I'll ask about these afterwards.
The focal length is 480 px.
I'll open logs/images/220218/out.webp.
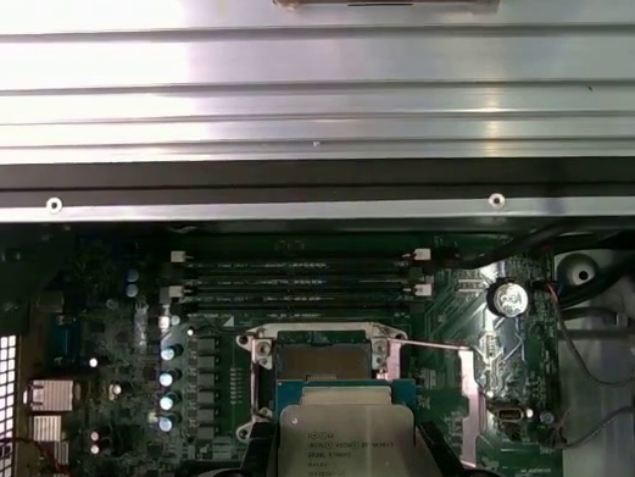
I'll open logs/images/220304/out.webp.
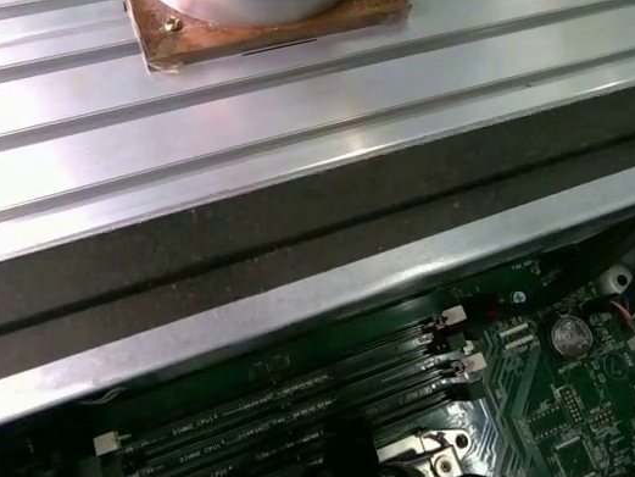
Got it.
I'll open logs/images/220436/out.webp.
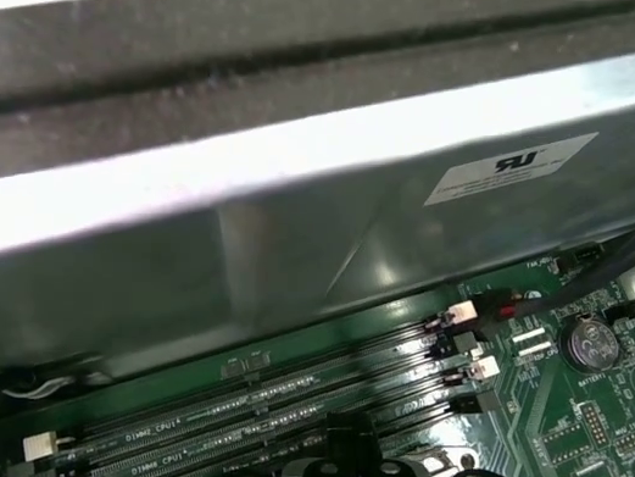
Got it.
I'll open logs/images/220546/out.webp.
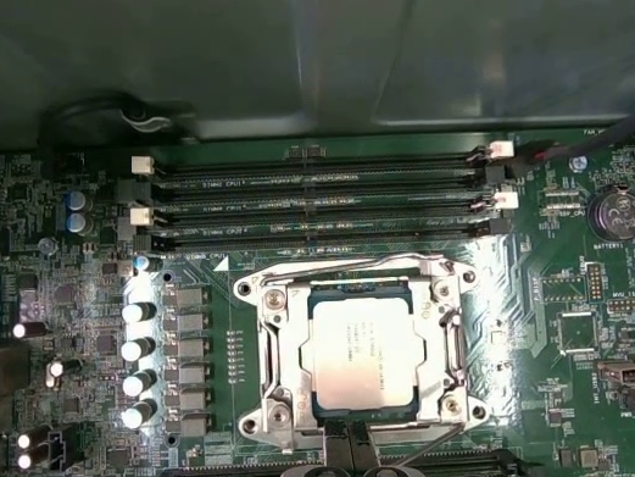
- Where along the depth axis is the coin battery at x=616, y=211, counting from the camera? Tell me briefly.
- Approximately 0.198 metres.
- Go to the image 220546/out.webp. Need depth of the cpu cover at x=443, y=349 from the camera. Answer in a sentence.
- I'd say 0.192 metres.
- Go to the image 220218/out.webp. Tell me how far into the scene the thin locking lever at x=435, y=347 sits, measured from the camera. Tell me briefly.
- 0.288 metres from the camera.
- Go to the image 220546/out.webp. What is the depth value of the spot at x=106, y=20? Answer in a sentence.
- I'd estimate 0.121 metres.
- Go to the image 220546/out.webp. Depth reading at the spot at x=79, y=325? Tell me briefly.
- Close to 0.199 metres.
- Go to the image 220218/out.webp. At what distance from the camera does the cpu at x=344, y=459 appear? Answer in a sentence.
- The cpu at x=344, y=459 sits about 0.145 metres away.
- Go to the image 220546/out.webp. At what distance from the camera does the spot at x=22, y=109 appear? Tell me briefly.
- 0.168 metres.
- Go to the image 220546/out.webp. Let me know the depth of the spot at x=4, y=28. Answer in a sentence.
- Its depth is about 0.122 metres.
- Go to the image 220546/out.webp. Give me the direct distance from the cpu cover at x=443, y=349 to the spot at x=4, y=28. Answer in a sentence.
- I'd say 0.176 metres.
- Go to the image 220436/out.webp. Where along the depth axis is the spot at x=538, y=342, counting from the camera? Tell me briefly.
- 0.191 metres.
